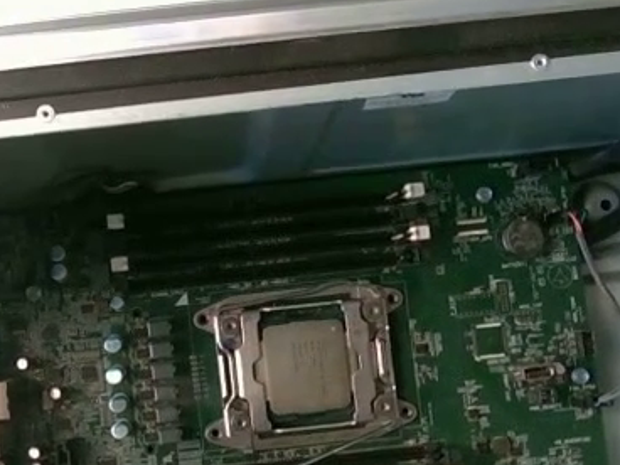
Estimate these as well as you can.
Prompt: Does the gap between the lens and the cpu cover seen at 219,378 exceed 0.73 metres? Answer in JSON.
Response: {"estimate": false}

